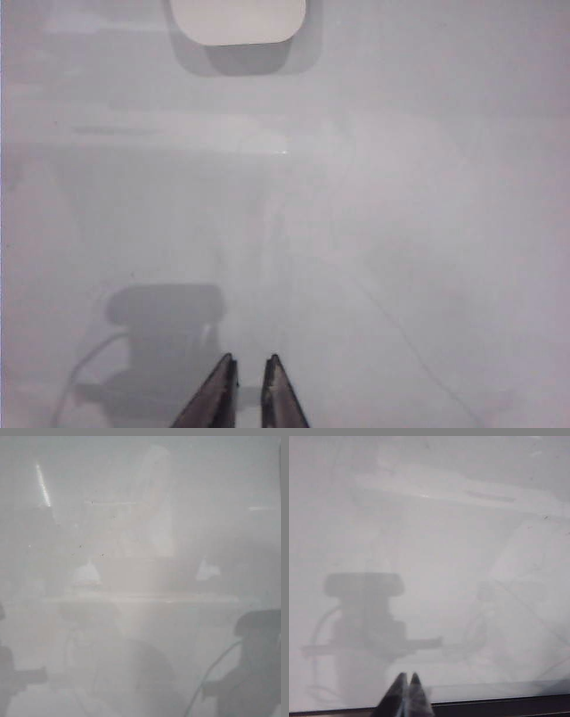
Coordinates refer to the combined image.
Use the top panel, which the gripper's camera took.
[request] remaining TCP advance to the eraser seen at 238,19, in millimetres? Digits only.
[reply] 145
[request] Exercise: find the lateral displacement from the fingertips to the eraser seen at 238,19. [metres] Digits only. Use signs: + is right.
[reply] -0.018
